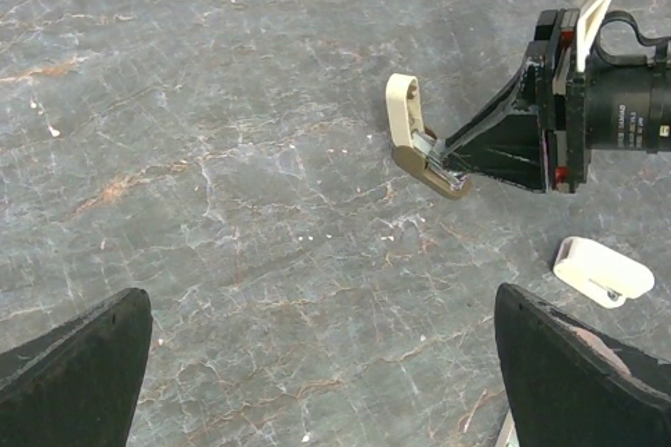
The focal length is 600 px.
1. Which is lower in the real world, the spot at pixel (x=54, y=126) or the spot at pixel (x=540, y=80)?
spot at pixel (x=54, y=126)
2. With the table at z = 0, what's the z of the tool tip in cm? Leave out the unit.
24
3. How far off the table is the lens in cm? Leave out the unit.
38
